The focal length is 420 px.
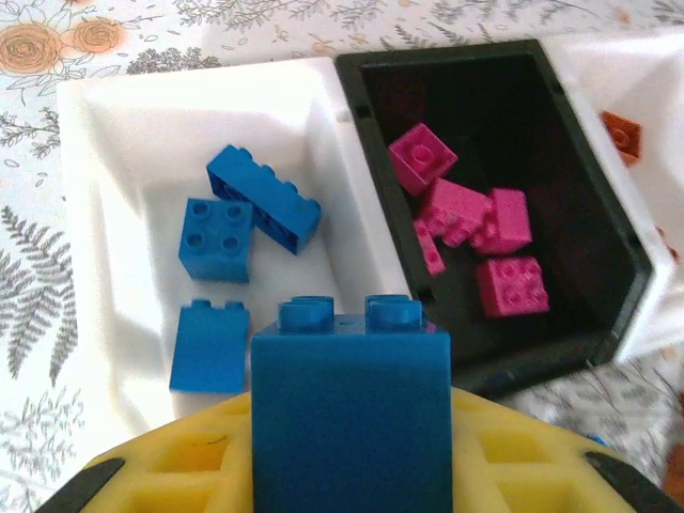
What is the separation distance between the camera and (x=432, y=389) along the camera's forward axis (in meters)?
0.065

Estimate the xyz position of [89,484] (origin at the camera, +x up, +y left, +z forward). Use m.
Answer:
(-0.032, 0.036, 0.058)

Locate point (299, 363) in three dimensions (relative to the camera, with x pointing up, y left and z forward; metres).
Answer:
(-0.017, 0.007, 0.065)

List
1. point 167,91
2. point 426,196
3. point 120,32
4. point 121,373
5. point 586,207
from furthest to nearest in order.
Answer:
point 120,32, point 426,196, point 586,207, point 167,91, point 121,373

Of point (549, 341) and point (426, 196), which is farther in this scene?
point (426, 196)

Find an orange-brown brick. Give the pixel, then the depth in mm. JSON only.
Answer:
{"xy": [621, 134], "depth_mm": 292}

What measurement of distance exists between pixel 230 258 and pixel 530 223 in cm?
17.7

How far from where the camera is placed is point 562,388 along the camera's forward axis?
0.250 m

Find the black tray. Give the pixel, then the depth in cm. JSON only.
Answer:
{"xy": [599, 235], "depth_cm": 20.8}

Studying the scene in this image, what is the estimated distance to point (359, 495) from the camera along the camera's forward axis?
0.215 feet

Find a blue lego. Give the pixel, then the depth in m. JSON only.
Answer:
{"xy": [351, 395], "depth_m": 0.065}

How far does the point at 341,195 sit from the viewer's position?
0.646 ft

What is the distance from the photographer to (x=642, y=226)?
20.0 centimetres

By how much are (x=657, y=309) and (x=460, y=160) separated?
5.72 inches

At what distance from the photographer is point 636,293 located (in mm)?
198

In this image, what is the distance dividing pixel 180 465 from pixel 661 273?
0.219 m

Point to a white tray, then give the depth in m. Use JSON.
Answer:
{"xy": [118, 160], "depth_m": 0.199}

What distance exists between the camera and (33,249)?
22.2 cm

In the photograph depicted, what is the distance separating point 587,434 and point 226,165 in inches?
10.18

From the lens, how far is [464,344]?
245 mm
